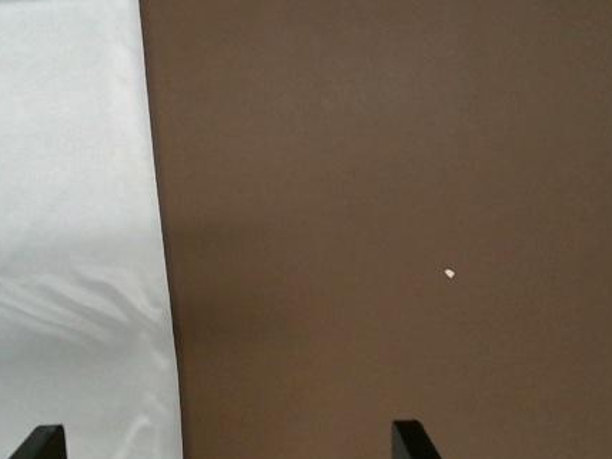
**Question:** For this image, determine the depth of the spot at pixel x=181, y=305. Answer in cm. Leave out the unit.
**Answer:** 58

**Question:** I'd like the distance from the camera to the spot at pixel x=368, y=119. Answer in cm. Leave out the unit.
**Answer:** 57

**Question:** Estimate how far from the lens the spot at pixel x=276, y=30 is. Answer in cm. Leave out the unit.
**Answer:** 55

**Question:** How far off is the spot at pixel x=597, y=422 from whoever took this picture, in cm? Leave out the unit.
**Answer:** 64

